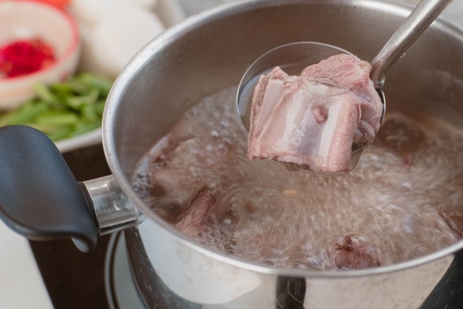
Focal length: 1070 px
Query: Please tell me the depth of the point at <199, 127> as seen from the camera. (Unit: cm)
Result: It's roughly 56.4 centimetres from the lens.
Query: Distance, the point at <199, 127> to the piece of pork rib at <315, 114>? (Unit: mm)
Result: 98 millimetres or so.
